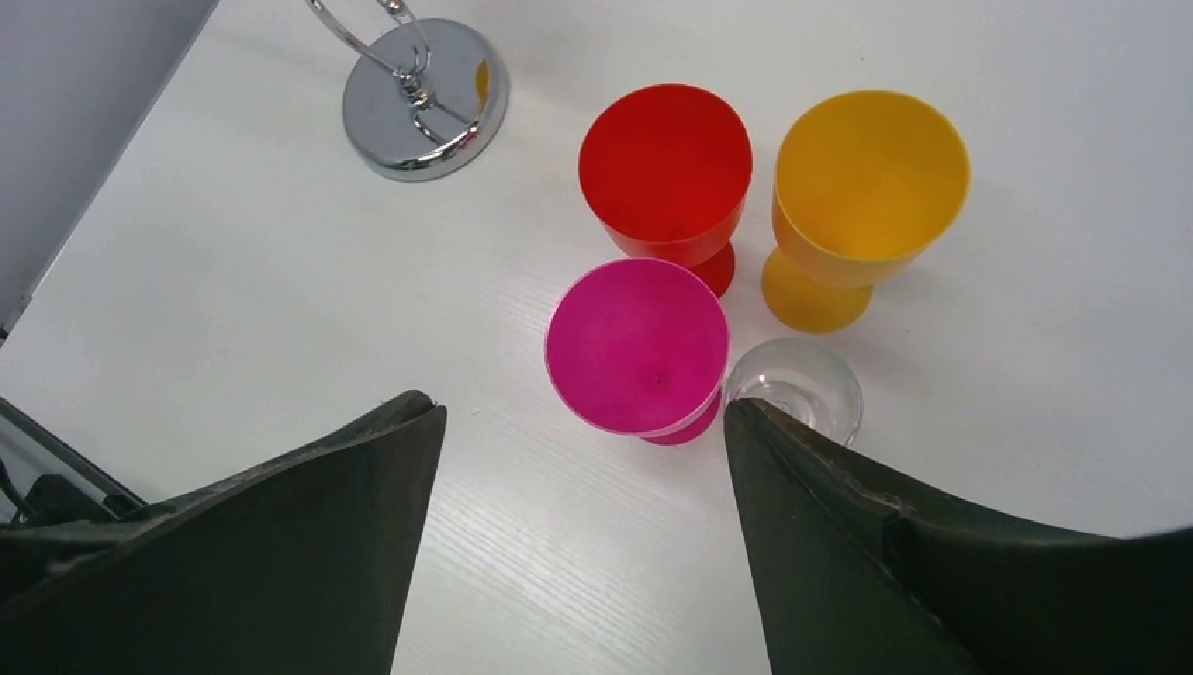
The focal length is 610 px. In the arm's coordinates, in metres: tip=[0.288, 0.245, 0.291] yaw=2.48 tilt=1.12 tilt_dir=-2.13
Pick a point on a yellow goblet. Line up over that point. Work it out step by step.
Yellow goblet: at (871, 168)
Spot straight below the gripper: (673, 456)
Gap right in the image ~ 0.117 m
Gap up in the image ~ 0.142 m
Image right, in the arm's axes = (cos(yaw), sin(yaw)) = (cos(2.48), sin(2.48)) = (-0.789, 0.614)
Image up, in the arm's axes = (-sin(yaw), cos(yaw)) = (-0.614, -0.789)
Move = gap right * image right + gap up * image up = 0.117 * (-0.789, 0.614) + 0.142 * (-0.614, -0.789) = (-0.180, -0.040) m
New position = tip + move = (0.288, 0.245) + (-0.180, -0.040) = (0.108, 0.205) m
Distance to move = sqrt((-0.180)**2 + (-0.040)**2) = 0.184 m
Lined up to begin with (within 0.02 m)? 0.184 >= 0.02, so no
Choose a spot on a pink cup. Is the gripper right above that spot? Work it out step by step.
Pink cup: at (639, 324)
Spot straight below the gripper: (673, 456)
Gap right in the image ~ -0.009 m
Gap up in the image ~ 0.067 m
Image right, in the arm's axes = (cos(yaw), sin(yaw)) = (cos(2.48), sin(2.48)) = (-0.789, 0.614)
Image up, in the arm's axes = (-sin(yaw), cos(yaw)) = (-0.614, -0.789)
Move = gap right * image right + gap up * image up = -0.009 * (-0.789, 0.614) + 0.067 * (-0.614, -0.789) = (-0.034, -0.058) m
New position = tip + move = (0.288, 0.245) + (-0.034, -0.058) = (0.254, 0.187) m
Distance to move = sqrt((-0.034)**2 + (-0.058)**2) = 0.067 m
Lined up (within 0.02 m)? 0.067 >= 0.02, so no
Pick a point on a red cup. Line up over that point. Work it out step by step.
Red cup: at (664, 151)
Spot straight below the gripper: (673, 456)
Gap right in the image ~ 0.010 m
Gap up in the image ~ 0.158 m
Image right, in the arm's axes = (cos(yaw), sin(yaw)) = (cos(2.48), sin(2.48)) = (-0.789, 0.614)
Image up, in the arm's axes = (-sin(yaw), cos(yaw)) = (-0.614, -0.789)
Move = gap right * image right + gap up * image up = 0.010 * (-0.789, 0.614) + 0.158 * (-0.614, -0.789) = (-0.105, -0.119) m
New position = tip + move = (0.288, 0.245) + (-0.105, -0.119) = (0.183, 0.126) m
Distance to move = sqrt((-0.105)**2 + (-0.119)**2) = 0.159 m
Lined up to begin with (within 0.02 m)? 0.159 >= 0.02, so no
